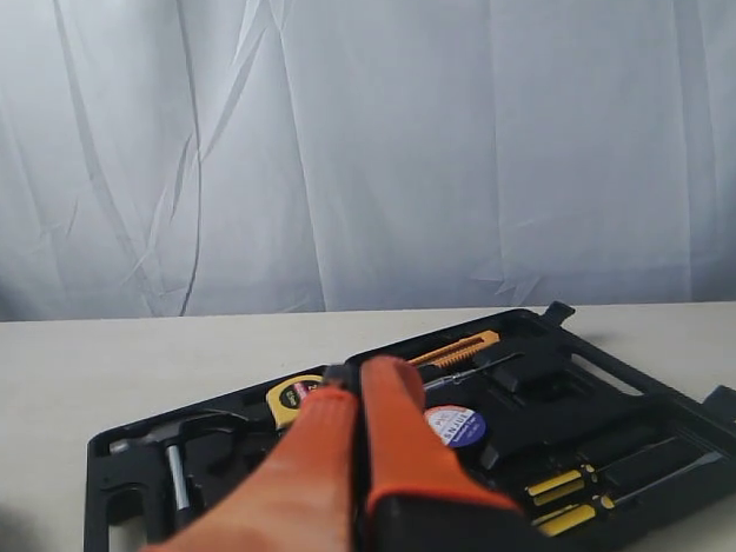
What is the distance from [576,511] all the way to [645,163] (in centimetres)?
45.4

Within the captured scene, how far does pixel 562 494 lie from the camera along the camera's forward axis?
1.316ft

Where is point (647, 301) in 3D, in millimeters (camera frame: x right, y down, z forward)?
(356, 33, 752)

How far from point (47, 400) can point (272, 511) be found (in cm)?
64.5

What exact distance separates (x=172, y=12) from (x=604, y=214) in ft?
1.960

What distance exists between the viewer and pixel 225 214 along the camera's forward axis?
32.39 inches

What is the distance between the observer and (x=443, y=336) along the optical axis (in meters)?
0.605

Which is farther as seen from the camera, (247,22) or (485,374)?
(247,22)

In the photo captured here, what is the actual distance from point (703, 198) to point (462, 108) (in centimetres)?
30.2

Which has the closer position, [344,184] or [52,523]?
[52,523]

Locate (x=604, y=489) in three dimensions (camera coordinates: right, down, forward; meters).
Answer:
(0.159, 0.143, 0.403)

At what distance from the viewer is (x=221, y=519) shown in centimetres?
6.6

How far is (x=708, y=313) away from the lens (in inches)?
25.50

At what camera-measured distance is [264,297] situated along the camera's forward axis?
863mm

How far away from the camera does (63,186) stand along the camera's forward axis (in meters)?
0.852

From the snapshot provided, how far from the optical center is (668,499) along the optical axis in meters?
0.386

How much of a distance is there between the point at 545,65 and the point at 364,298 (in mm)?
384

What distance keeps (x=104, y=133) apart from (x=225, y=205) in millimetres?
196

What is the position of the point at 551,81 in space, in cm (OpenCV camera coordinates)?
(21.4, -22.6, 67.2)

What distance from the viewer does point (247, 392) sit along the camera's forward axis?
1.760 ft
